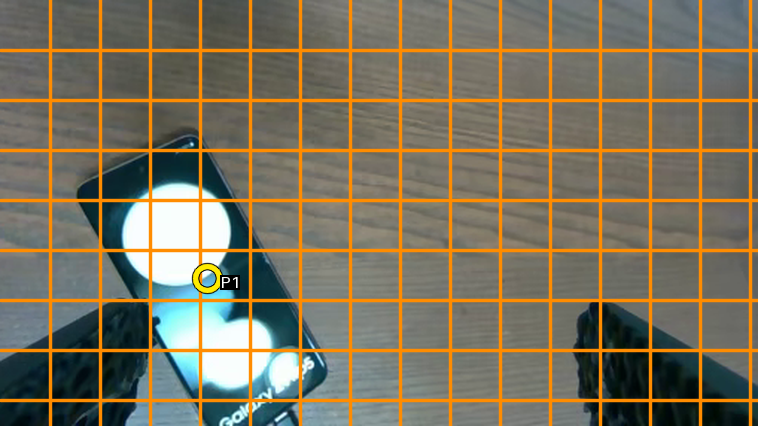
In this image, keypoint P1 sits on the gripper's left.
